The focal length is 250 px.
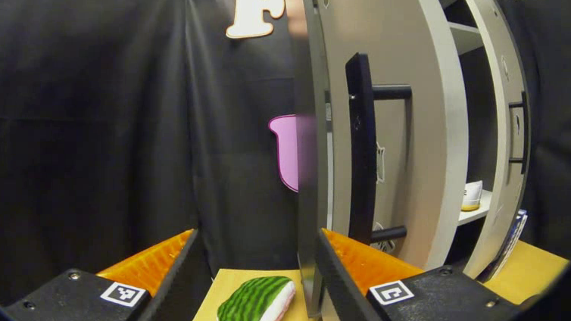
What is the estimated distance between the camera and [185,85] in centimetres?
76.4

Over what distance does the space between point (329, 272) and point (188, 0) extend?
1.055 meters

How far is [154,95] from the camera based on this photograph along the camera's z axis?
60.9cm

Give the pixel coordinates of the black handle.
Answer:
(361, 153)

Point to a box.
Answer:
(511, 238)

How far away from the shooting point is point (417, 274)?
0.252 feet

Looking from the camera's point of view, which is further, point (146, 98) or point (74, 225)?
point (146, 98)

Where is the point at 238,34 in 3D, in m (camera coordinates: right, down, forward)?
(-0.160, -0.502, 0.734)

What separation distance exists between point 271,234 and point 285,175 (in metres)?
0.284

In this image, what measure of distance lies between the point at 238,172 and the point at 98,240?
53.0cm

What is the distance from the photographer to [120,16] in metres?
0.394

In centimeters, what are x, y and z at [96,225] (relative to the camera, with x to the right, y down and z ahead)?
(-39.2, 18.0, 38.5)

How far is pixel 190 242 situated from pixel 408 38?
0.185 m

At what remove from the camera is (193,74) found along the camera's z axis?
0.764 m

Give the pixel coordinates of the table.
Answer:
[531, 266]

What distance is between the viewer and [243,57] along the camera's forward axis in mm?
747

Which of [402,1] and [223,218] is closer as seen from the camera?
[402,1]

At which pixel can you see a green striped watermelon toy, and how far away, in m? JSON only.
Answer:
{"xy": [255, 309], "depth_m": 0.432}

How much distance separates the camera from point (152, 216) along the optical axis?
601 millimetres

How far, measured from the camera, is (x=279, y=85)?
76.6cm

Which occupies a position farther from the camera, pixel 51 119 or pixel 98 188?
pixel 98 188
